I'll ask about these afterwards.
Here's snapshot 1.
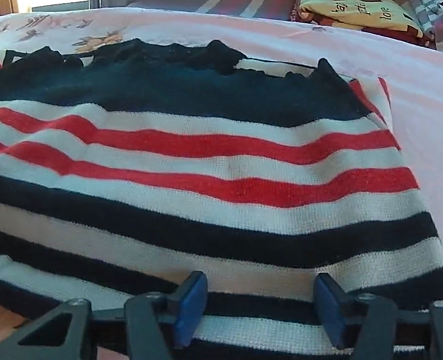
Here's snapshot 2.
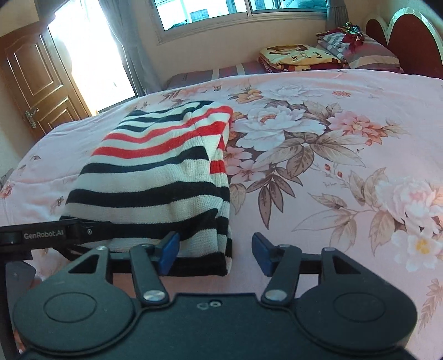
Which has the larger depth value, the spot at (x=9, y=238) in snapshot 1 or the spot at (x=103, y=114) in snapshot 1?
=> The spot at (x=103, y=114) in snapshot 1
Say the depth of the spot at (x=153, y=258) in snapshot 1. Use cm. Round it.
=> 16 cm
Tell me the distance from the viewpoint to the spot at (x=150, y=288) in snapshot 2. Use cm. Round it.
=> 6 cm
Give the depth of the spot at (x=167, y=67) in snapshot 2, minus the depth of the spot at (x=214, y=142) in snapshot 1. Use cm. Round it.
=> 146 cm
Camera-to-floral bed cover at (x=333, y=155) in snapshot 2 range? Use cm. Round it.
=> 23 cm
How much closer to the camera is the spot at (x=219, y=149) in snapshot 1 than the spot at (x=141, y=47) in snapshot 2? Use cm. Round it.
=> 126 cm
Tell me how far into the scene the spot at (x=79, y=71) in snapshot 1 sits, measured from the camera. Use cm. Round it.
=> 32 cm
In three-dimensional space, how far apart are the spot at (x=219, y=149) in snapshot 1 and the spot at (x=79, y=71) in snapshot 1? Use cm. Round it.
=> 20 cm
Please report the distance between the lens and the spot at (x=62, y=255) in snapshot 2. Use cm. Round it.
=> 22 cm
